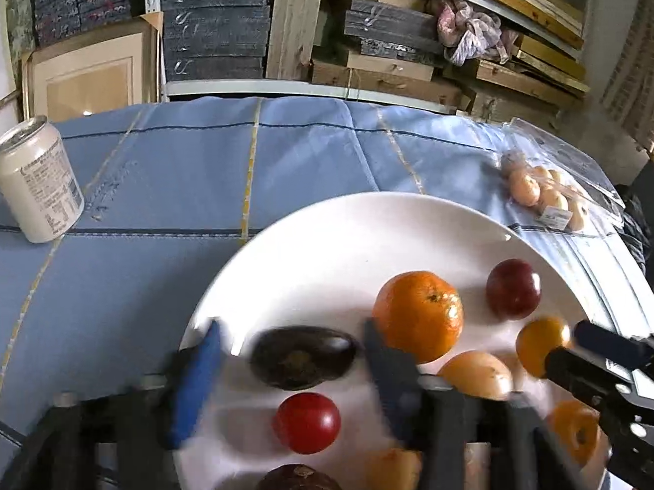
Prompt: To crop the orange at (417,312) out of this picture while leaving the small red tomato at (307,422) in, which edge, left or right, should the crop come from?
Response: right

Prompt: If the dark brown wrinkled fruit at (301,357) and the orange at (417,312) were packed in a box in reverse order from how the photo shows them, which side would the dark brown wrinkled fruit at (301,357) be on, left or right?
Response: right

